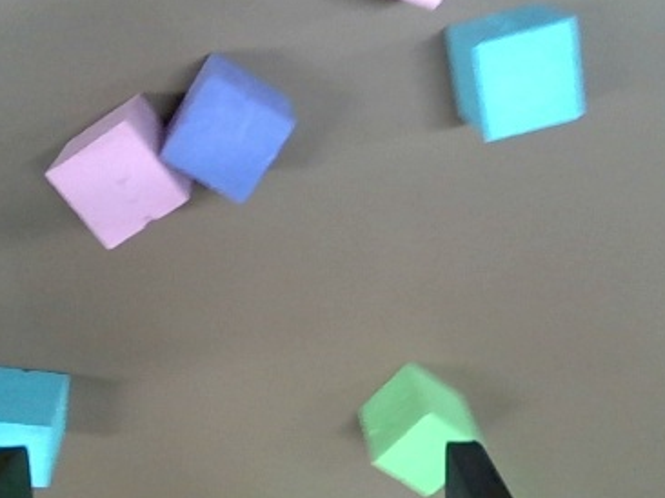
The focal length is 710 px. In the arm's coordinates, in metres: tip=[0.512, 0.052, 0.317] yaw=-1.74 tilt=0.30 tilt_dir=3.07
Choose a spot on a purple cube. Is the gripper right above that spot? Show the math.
Purple cube: pixel (228, 126)
Spot straight below the gripper: (248, 111)
Offset right in the picture ~ -0.012 m
Offset up in the picture ~ -0.008 m
Picture right, in the arm's axes = (cos(yaw), sin(yaw)) = (cos(-1.74), sin(-1.74)) = (-0.168, -0.986)
Picture up, in the arm's axes = (-sin(yaw), cos(yaw)) = (0.986, -0.168)
Move = offset right * picture right + offset up * picture up = -0.012 * (-0.168, -0.986) + (-0.008) * (0.986, -0.168) = (-0.006, 0.013) m
New position = tip + move = (0.512, 0.052) + (-0.006, 0.013) = (0.506, 0.065) m
Distance to move = sqrt((-0.006)**2 + 0.013**2) = 0.014 m
Lined up (within 0.02 m)? 0.014 < 0.02, so yes
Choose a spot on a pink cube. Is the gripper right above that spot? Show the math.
Pink cube: pixel (115, 171)
Spot straight below the gripper: (248, 111)
Offset right in the picture ~ -0.078 m
Offset up in the picture ~ -0.034 m
Picture right, in the arm's axes = (cos(yaw), sin(yaw)) = (cos(-1.74), sin(-1.74)) = (-0.168, -0.986)
Picture up, in the arm's axes = (-sin(yaw), cos(yaw)) = (0.986, -0.168)
Move = offset right * picture right + offset up * picture up = -0.078 * (-0.168, -0.986) + (-0.034) * (0.986, -0.168) = (-0.020, 0.083) m
New position = tip + move = (0.512, 0.052) + (-0.020, 0.083) = (0.492, 0.135) m
Distance to move = sqrt((-0.020)**2 + 0.083**2) = 0.085 m
Lined up (within 0.02 m)? 0.085 >= 0.02, so no
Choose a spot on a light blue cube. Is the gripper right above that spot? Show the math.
Light blue cube: pixel (513, 71)
Spot straight below the gripper: (248, 111)
Offset right in the picture ~ 0.154 m
Offset up in the picture ~ 0.020 m
Picture right, in the arm's axes = (cos(yaw), sin(yaw)) = (cos(-1.74), sin(-1.74)) = (-0.168, -0.986)
Picture up, in the arm's axes = (-sin(yaw), cos(yaw)) = (0.986, -0.168)
Move = offset right * picture right + offset up * picture up = 0.154 * (-0.168, -0.986) + 0.020 * (0.986, -0.168) = (-0.006, -0.155) m
New position = tip + move = (0.512, 0.052) + (-0.006, -0.155) = (0.506, -0.103) m
Distance to move = sqrt((-0.006)**2 + (-0.155)**2) = 0.155 m
Lined up (within 0.02 m)? 0.155 >= 0.02, so no
